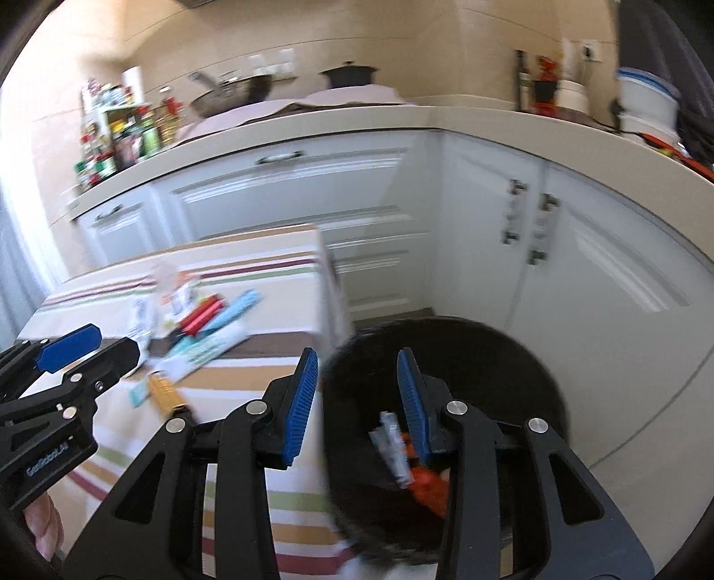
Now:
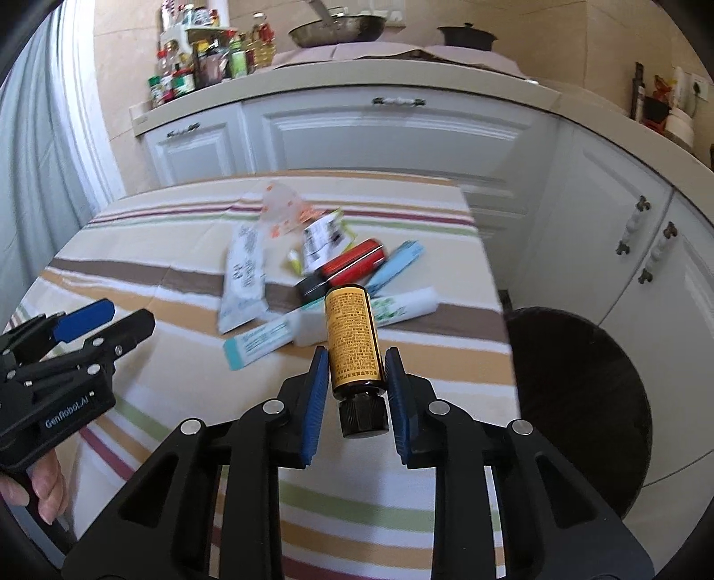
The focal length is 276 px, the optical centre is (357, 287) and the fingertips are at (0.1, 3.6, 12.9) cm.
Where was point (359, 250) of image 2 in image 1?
[204, 306]
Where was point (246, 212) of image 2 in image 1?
[150, 286]
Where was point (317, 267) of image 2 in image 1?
[176, 323]
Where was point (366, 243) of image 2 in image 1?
[209, 299]
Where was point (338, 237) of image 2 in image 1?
[191, 298]
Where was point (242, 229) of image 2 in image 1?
[136, 302]
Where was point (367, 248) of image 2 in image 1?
[210, 303]
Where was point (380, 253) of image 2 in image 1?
[221, 304]
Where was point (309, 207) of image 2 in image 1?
[185, 276]
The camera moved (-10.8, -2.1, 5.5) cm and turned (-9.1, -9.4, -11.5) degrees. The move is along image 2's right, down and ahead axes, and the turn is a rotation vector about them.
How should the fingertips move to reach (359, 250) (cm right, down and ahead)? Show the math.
Match in image 1: (204, 306)
Lens distortion: too large to triangulate
Depth ≈ 20.3 cm
Right of the camera = (x - centre x) · depth / focal length = (359 - 357) · 20.3 / 276 = 0.1 cm
Down from the camera = (y - centre y) · depth / focal length = (250 - 287) · 20.3 / 276 = -2.7 cm
Offset = (right, down, depth) - fingertips = (0.1, -2.7, 20.3) - (0.1, 3.6, 12.9) = (0.0, -6.3, 7.4) cm
Would closing now pinch that exact spot? no
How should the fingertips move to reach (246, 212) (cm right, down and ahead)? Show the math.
Match in image 1: (150, 286)
Lens distortion: too large to triangulate
Depth ≈ 30.5 cm
Right of the camera ≈ -13.4 cm
Down from the camera ≈ -9.1 cm
Offset = (right, down, depth) - fingertips = (-13.4, -9.1, 30.5) - (0.1, 3.6, 12.9) = (-13.5, -12.7, 17.6) cm
Would closing now pinch that exact spot? no
